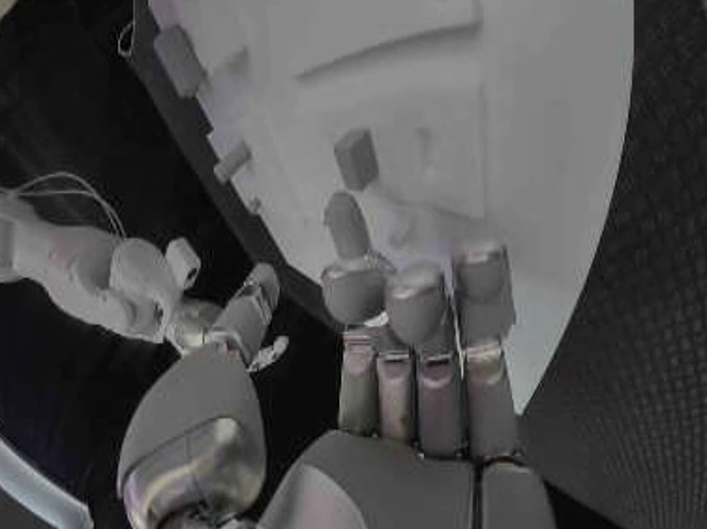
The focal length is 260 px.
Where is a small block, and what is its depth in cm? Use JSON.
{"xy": [357, 160], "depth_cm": 11.7}
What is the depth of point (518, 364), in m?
0.152
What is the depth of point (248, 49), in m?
0.142
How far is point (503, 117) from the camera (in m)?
0.075
